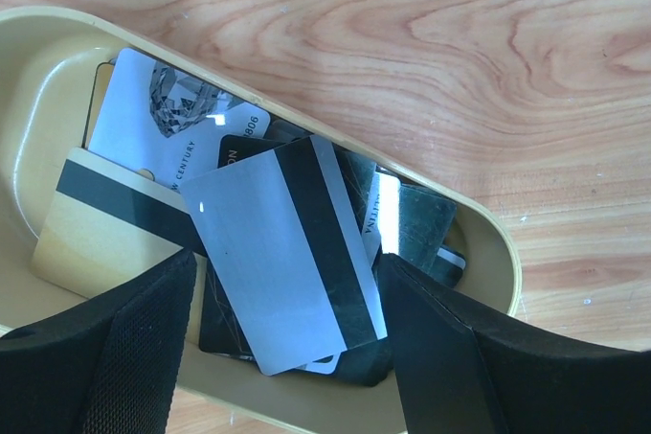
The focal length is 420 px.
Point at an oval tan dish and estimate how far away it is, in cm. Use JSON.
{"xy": [11, 75], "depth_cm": 14.1}
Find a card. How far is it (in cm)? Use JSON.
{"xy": [270, 211], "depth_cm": 14.5}
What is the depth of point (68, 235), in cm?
15.2
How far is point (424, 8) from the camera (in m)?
0.149
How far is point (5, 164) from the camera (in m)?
0.157
